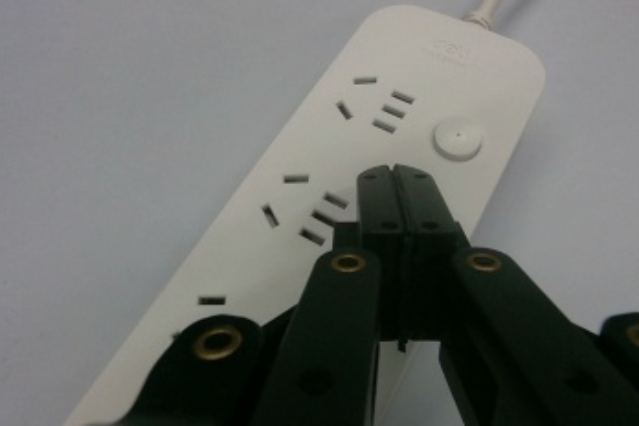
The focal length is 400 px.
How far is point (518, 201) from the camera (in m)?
0.15
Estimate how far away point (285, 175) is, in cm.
12.1
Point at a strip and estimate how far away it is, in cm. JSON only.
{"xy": [278, 193], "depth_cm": 11.8}
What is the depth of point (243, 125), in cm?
16.7
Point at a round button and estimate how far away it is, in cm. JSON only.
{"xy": [456, 140], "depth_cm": 12.0}
